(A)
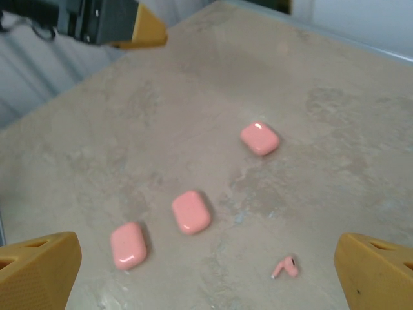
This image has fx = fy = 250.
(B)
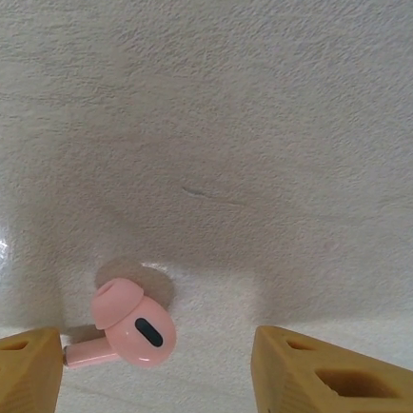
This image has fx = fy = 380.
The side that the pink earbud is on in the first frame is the right.
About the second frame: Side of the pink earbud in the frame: left.
